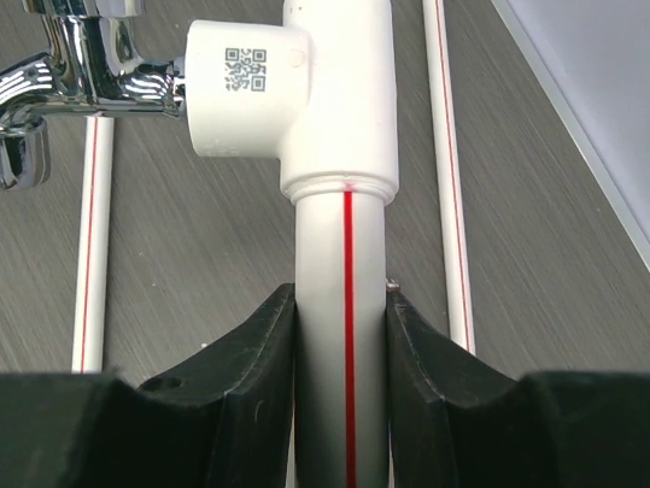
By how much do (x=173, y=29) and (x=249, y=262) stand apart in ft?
0.925

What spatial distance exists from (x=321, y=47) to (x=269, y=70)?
1.6 cm

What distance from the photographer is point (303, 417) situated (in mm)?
118

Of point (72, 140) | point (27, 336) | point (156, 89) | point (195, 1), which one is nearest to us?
point (156, 89)

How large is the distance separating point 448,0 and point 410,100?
15.6 cm

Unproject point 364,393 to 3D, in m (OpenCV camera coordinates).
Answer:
(0.010, 0.037, 0.116)

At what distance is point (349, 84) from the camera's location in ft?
0.413

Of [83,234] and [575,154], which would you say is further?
[575,154]

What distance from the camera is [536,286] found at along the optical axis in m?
0.544

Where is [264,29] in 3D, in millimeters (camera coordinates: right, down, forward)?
(-16, -58, 127)

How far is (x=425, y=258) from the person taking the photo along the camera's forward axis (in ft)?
1.749

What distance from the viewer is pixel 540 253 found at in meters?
0.553

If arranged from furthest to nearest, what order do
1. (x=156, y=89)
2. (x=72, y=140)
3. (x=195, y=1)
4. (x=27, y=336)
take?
(x=195, y=1) > (x=72, y=140) > (x=27, y=336) > (x=156, y=89)

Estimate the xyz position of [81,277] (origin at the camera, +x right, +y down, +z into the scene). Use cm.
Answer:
(-23.4, 3.3, 46.4)

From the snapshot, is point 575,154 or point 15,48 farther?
point 575,154

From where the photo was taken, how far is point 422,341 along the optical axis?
0.318 ft

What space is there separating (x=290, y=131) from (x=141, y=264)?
16.17 inches

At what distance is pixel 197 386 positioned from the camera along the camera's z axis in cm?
7.3

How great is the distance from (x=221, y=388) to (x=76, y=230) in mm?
483

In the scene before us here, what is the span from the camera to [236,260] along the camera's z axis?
0.506m

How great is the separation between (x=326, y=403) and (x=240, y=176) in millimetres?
433

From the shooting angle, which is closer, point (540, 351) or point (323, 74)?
point (323, 74)

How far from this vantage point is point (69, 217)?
1.617 ft
